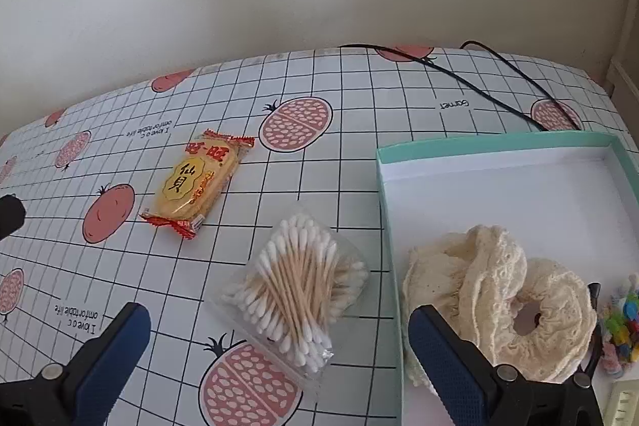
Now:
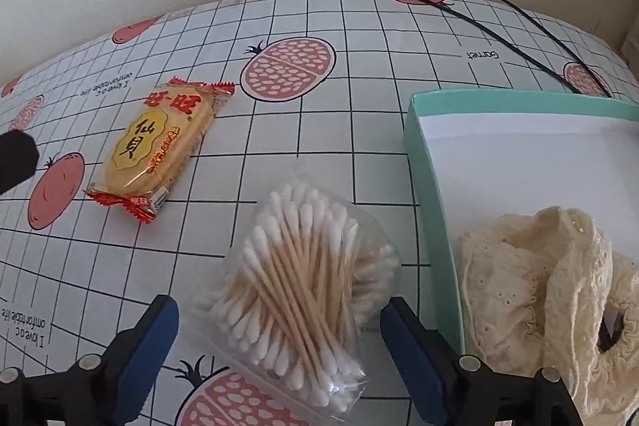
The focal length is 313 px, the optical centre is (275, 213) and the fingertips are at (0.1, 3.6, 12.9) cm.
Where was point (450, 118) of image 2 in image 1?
[411, 163]
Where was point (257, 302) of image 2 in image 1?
[266, 291]
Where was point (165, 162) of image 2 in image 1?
[203, 196]
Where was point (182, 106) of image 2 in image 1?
[215, 155]
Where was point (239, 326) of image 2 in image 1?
[252, 306]
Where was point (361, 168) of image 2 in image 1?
[344, 202]
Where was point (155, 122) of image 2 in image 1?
[195, 166]
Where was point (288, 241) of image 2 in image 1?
[290, 254]
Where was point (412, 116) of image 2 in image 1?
[377, 164]
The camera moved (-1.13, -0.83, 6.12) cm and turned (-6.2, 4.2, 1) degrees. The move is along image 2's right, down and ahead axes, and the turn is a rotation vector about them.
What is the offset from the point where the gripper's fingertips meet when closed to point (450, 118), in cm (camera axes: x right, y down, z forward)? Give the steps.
Match in image 1: (411, 163)
Lens distortion: too large to triangulate
Depth by eye ≈ 13.3 cm
Right of the camera ≈ 8.7 cm
Down from the camera ≈ -4.7 cm
From the fingertips = (right, down, depth) − fingertips = (8.7, -4.7, 13.3) − (0.1, 3.6, 12.9) = (8.6, -8.3, 0.4) cm
Between the fingers? no
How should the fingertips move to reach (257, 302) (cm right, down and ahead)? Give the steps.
Match in image 1: (266, 291)
Lens distortion: small
With the camera's turn undone = (266, 291) rotated by (6.2, -4.2, -1) degrees = (244, 256)
Parallax in y = 256 − 302 = -46 px
Pixels from centre = 256 − 213 = 43 px
Depth = (focal length × move down − pixels from centre × move ahead) ÷ parallax = (313 × (-0.83) − 43 × 6.12) ÷ (-46) = (-259.79 − 263.16) ÷ (-46) = -522.95 ÷ (-46) = 11.4 cm
Right of the camera = (x − centre x) × depth ÷ focal length = (257 − 275) × 11.4 ÷ 313 = -0.7 cm
Down from the camera = (y − centre y) × depth ÷ focal length = (302 − 213) × 11.4 ÷ 313 = 3.2 cm
From the fingertips = (right, down, depth) − fingertips = (-0.7, 3.2, 11.4) − (0.1, 3.6, 12.9) = (-0.8, -0.4, -1.5) cm
Between the fingers? yes
